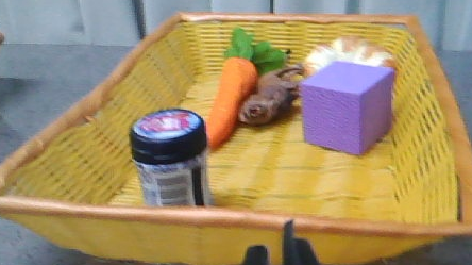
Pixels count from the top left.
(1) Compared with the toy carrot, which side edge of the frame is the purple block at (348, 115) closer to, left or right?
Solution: right
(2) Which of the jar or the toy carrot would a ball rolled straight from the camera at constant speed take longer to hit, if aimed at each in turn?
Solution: the toy carrot
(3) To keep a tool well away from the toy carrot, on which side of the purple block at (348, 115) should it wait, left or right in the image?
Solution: right
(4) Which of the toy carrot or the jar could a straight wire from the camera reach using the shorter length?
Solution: the jar
